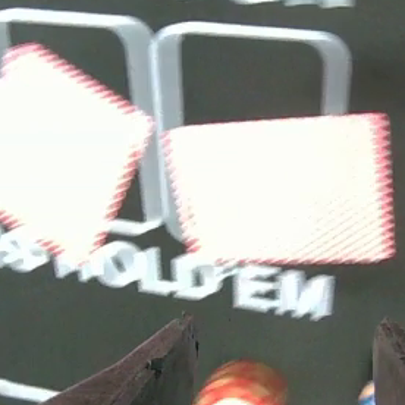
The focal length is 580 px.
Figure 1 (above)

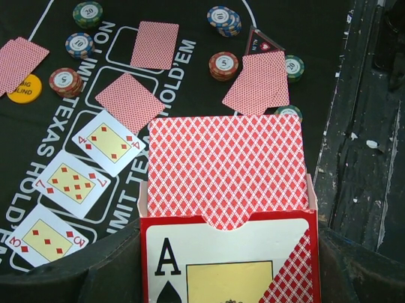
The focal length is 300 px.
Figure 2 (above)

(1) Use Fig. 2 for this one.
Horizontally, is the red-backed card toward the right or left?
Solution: left
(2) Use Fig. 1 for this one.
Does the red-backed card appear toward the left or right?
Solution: right
